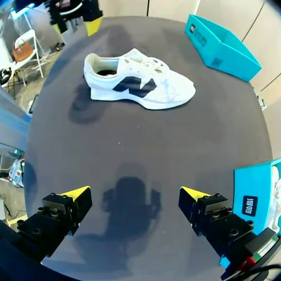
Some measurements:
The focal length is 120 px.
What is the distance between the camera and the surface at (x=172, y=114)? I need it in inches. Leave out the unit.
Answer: 12.4
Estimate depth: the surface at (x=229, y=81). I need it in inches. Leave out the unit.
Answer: 15.0
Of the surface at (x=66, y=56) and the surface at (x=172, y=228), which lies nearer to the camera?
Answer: surface at (x=172, y=228)
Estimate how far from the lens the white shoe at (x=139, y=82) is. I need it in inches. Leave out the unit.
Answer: 10.0
